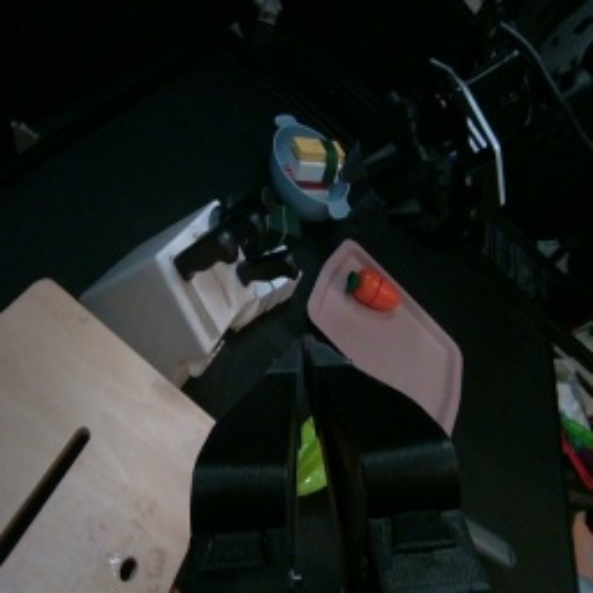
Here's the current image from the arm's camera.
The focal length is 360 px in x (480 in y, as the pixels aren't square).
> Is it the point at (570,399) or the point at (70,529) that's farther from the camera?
The point at (570,399)
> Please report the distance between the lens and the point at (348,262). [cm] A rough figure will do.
52 cm
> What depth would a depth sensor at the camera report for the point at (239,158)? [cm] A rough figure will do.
52 cm
